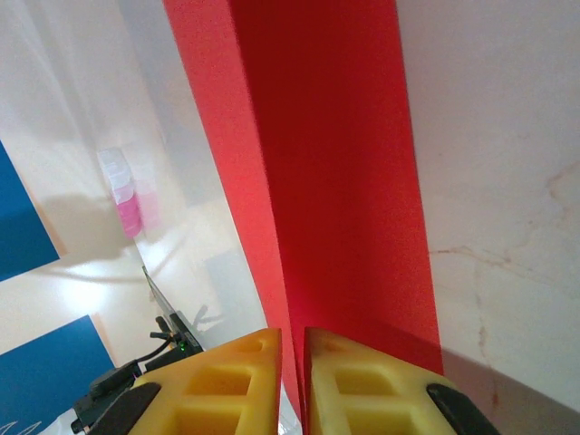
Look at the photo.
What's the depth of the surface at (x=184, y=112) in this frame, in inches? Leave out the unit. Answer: 6.8
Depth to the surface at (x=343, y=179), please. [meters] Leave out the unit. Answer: 0.071
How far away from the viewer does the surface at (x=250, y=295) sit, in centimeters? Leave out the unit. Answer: 19.7
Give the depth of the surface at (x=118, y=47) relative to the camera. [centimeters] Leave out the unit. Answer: 23.4
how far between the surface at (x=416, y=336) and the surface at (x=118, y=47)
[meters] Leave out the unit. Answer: 0.250
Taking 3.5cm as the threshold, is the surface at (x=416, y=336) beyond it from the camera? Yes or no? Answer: Yes
